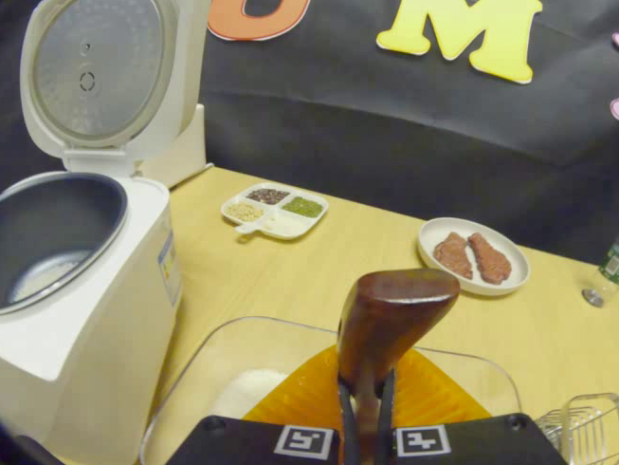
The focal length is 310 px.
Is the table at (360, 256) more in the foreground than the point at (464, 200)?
yes

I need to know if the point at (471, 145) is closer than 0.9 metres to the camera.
yes

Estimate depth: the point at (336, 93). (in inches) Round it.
23 inches

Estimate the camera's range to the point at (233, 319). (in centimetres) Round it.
31 centimetres

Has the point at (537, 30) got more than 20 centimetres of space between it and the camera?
yes

